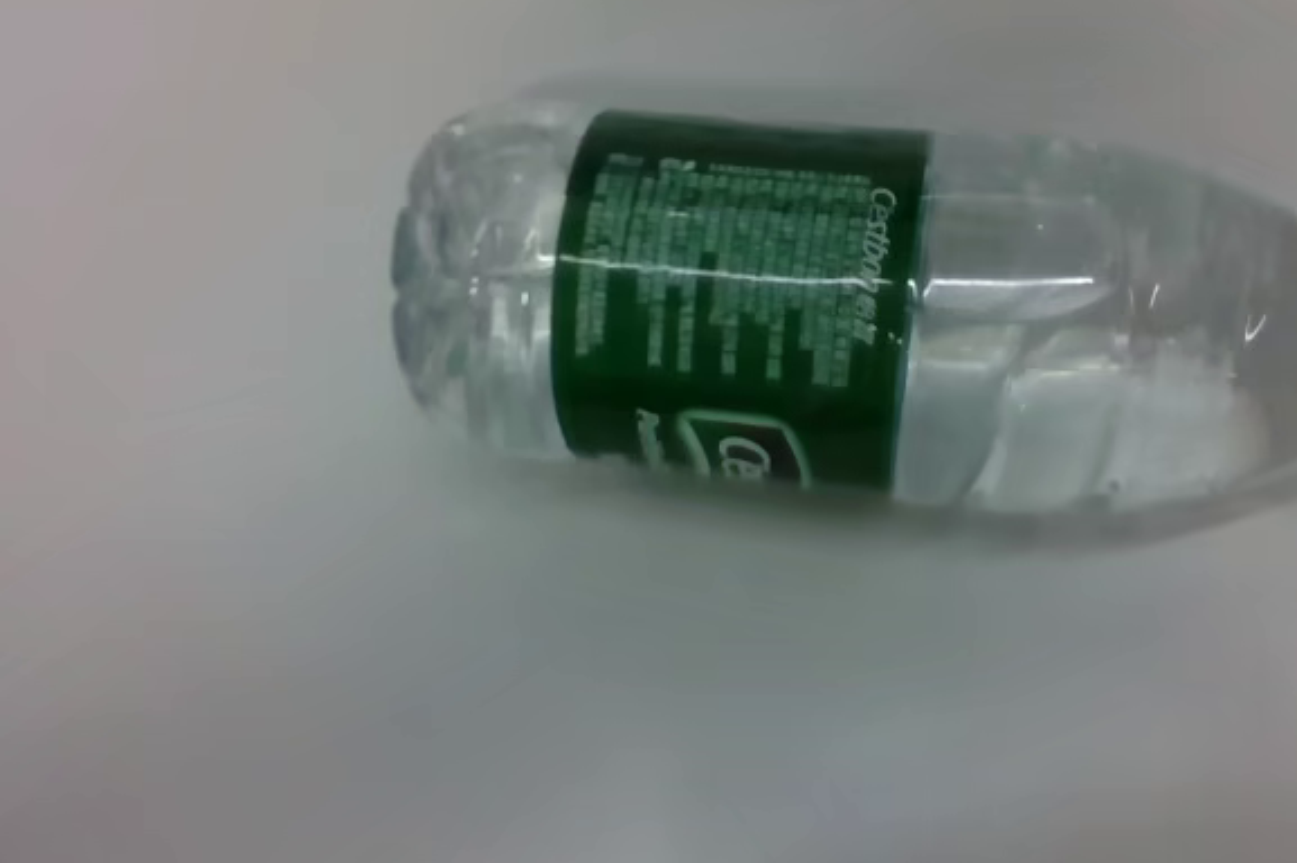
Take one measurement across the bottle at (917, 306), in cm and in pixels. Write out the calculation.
Physical size ≈ 5.8 cm
Endpoints: (903, 501), (930, 136)
Apparent size = √((930 - 903)² + (501 - 136)²) = 366 px
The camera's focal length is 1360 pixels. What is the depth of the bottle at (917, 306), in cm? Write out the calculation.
Depth = focal length · physical size / apparent size = 1360 · 5.8 / 366 = 21.6 cm
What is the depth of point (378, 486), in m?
0.26
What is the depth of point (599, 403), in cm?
21.3
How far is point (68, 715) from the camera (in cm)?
25.3
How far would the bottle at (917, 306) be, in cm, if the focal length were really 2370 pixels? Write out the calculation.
Depth = focal length · physical size / apparent size = 2370 · 5.8 / 366 = 37.6 cm
